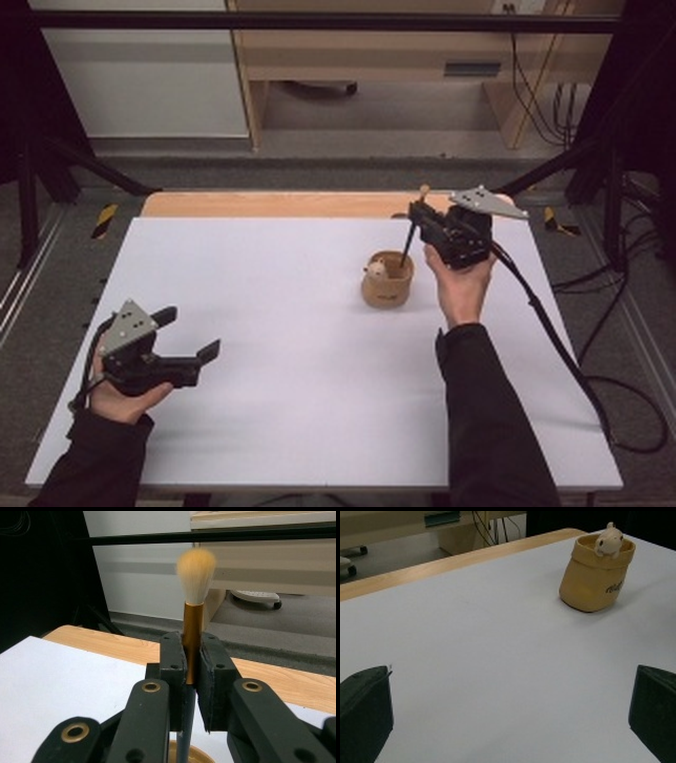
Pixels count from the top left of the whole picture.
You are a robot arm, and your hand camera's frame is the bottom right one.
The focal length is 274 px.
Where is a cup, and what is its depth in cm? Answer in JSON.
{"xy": [595, 572], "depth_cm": 32.4}
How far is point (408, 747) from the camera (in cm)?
21.2
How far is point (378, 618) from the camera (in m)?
0.341
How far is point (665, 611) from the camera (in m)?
0.364
